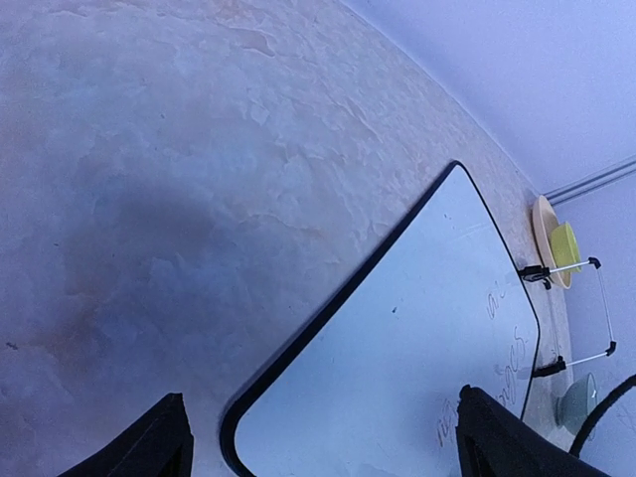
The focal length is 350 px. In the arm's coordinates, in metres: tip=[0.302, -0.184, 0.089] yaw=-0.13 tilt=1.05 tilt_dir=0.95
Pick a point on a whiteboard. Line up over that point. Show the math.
Whiteboard: pixel (433, 318)
Spot straight below the gripper: (214, 399)
Gap right in the image ~ 0.188 m
Gap up in the image ~ 0.059 m
Image right, in the arm's axes = (cos(yaw), sin(yaw)) = (cos(-0.13), sin(-0.13)) = (0.992, -0.130)
Image up, in the arm's axes = (-sin(yaw), cos(yaw)) = (0.130, 0.992)
Move = gap right * image right + gap up * image up = 0.188 * (0.992, -0.130) + 0.059 * (0.130, 0.992) = (0.194, 0.034) m
New position = tip + move = (0.302, -0.184) + (0.194, 0.034) = (0.496, -0.150) m
Length of the move = sqrt(0.194**2 + 0.034**2) = 0.197 m
Lined up to begin with (within 0.02 m)? 0.197 >= 0.02, so no
